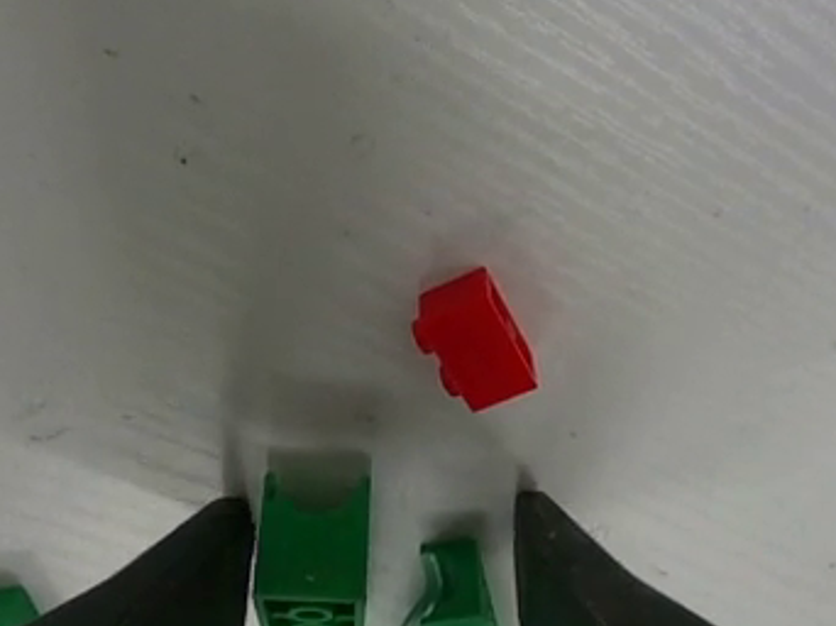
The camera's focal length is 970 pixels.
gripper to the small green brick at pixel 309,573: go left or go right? left
